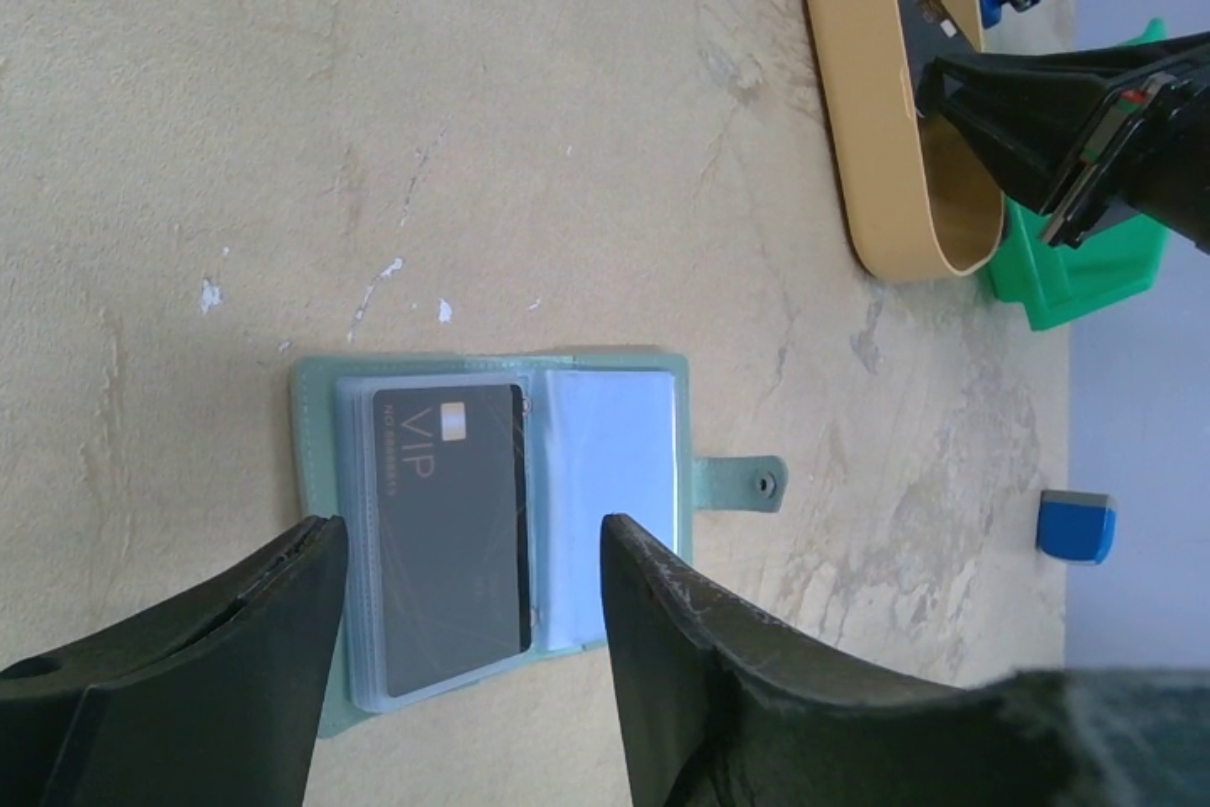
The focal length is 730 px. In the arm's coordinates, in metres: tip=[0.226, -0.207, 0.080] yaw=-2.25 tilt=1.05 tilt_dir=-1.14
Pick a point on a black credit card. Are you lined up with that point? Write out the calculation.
Black credit card: at (451, 479)
Where the gripper would land, going straight down: (327, 510)
Gap right in the image ≈ 0.032 m
Gap up in the image ≈ 0.008 m
Image right, in the arm's axes = (cos(yaw), sin(yaw)) = (cos(-2.25), sin(-2.25)) = (-0.628, -0.778)
Image up, in the arm's axes = (-sin(yaw), cos(yaw)) = (0.778, -0.628)
Move = gap right × image right + gap up × image up = 0.032 × (-0.628, -0.778) + 0.008 × (0.778, -0.628) = (-0.014, -0.030) m
Goal = tip + move = (0.226, -0.207) + (-0.014, -0.030) = (0.212, -0.237) m
Distance to move = √((-0.014)² + (-0.030)²) = 0.033 m
Lined up (within 0.02 m)? 0.033 ≥ 0.02, so no
